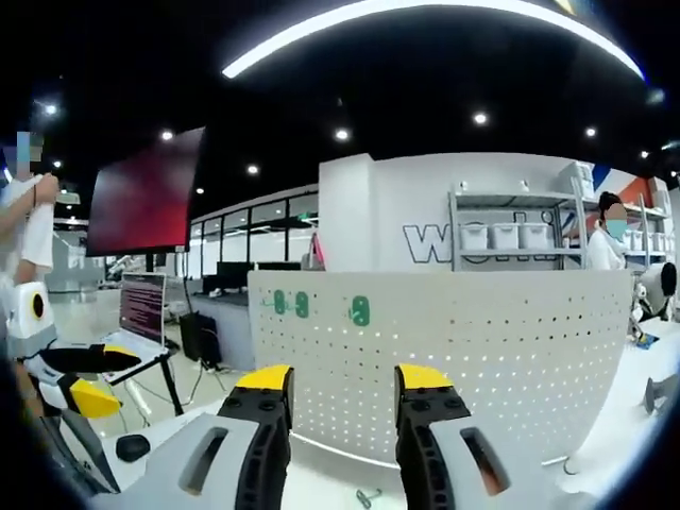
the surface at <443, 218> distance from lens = 97.2 in
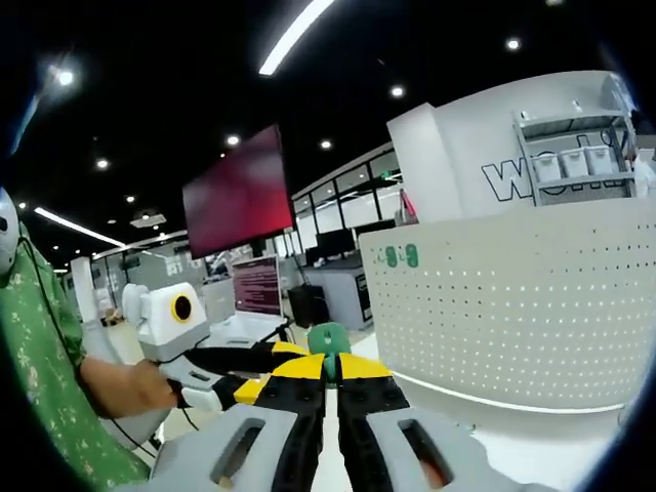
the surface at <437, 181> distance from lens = 89.9 in
